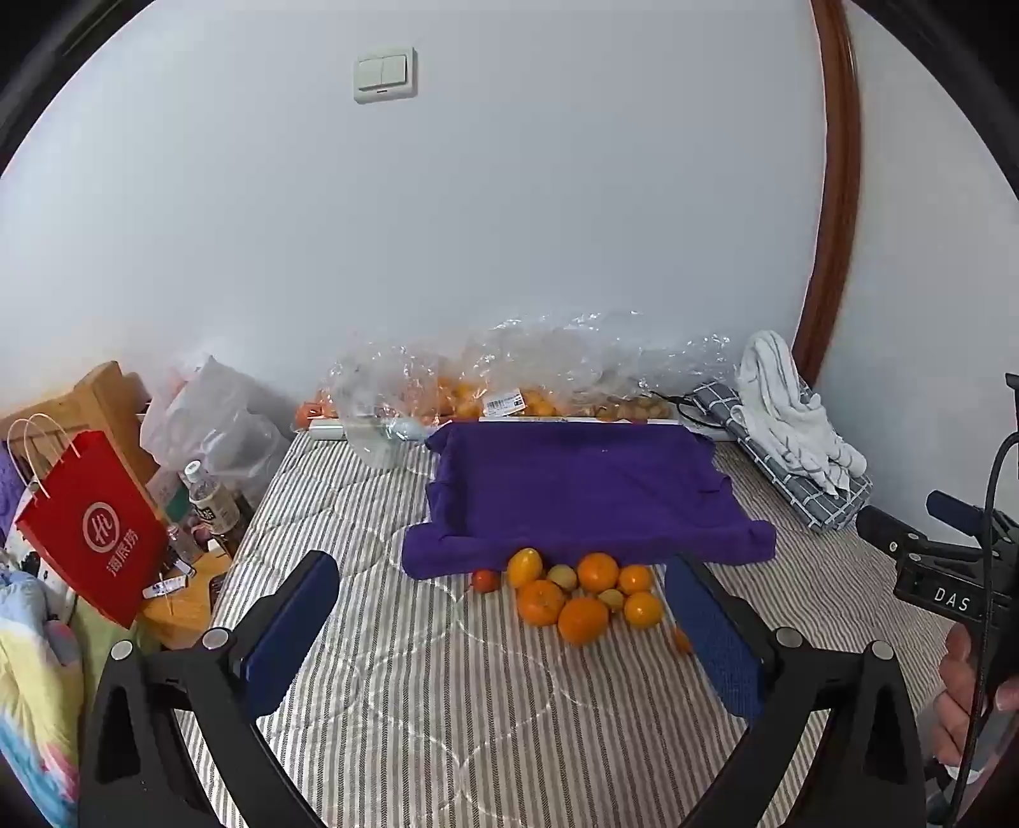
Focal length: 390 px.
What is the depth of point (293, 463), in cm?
48.6
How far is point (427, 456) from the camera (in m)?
0.512
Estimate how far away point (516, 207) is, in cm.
49.4
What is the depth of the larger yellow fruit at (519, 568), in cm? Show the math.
True size ≈ 3.4 cm
Endpoints: (507, 575), (541, 558)
Apparent size = √((541 - 507)² + (575 - 558)²) = 38 px
Depth = focal length × true size / apparent size = 390 × 3.4 / 38 = 34.9 cm
